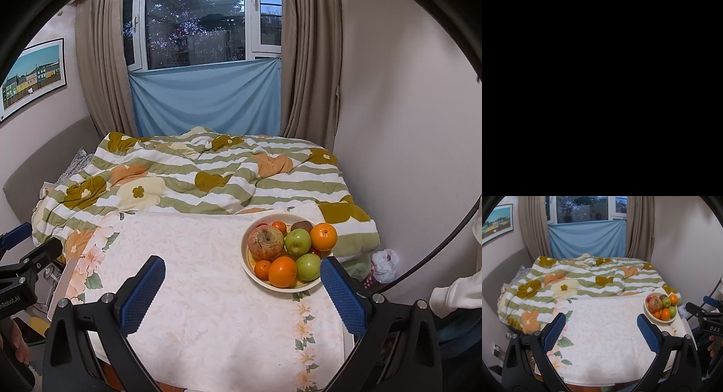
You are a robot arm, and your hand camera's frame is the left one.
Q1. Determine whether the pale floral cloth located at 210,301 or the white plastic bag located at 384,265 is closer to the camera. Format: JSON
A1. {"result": "pale floral cloth"}

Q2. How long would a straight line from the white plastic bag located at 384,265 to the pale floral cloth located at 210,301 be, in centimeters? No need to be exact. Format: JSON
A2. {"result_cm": 74}

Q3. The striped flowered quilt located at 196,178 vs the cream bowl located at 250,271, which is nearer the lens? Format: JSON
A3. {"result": "cream bowl"}

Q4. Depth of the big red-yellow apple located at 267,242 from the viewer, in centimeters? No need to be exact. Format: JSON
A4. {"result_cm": 34}

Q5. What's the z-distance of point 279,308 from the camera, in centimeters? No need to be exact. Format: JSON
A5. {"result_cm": 30}

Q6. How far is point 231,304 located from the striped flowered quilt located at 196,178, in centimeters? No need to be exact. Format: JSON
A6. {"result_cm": 66}

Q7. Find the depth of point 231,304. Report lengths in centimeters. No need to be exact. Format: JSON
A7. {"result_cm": 31}

